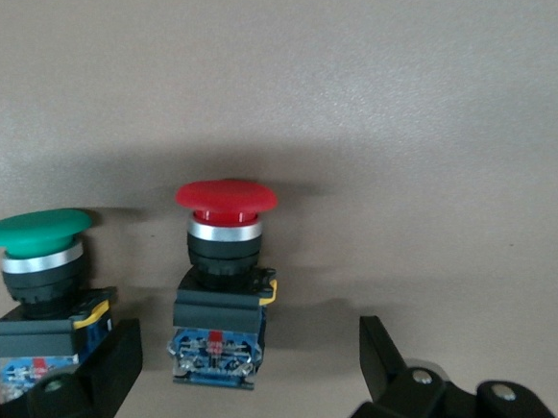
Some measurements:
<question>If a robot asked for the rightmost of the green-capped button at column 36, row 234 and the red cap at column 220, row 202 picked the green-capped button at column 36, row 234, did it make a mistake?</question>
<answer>yes</answer>
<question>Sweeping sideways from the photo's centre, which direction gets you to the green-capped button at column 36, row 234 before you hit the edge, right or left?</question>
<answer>left</answer>
